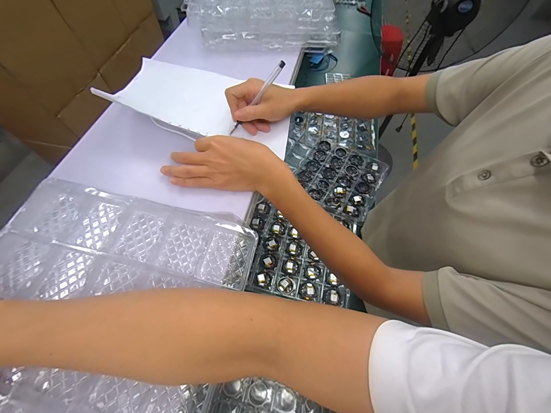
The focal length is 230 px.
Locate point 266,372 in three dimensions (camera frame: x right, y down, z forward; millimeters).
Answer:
(-7, 139, 196)

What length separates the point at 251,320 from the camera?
0.642 feet

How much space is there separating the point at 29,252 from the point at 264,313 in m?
0.30

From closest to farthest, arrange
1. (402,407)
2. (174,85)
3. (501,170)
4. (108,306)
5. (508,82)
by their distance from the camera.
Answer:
1. (402,407)
2. (108,306)
3. (501,170)
4. (508,82)
5. (174,85)

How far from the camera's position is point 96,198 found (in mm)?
320

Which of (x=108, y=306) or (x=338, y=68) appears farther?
(x=338, y=68)

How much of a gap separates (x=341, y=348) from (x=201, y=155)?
27.6 cm

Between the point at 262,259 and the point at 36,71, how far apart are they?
62.00 inches

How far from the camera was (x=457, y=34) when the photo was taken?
1120mm

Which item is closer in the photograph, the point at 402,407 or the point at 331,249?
the point at 402,407

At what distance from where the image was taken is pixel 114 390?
8.98 inches

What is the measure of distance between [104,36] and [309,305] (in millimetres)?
2160

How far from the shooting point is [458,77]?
1.276 feet

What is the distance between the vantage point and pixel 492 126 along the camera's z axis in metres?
0.32

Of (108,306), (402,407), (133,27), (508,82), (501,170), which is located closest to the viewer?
(402,407)

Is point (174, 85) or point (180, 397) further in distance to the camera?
point (174, 85)

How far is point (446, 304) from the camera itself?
0.28 meters

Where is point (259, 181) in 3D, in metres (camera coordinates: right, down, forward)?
(-0.022, -0.035, 0.324)

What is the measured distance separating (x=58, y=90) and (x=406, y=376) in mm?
1945

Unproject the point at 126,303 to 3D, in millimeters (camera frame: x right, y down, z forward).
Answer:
(-128, 83, 201)

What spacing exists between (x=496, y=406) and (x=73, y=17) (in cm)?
215.3

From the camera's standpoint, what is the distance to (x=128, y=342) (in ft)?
0.61

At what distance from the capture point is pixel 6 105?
4.425 feet
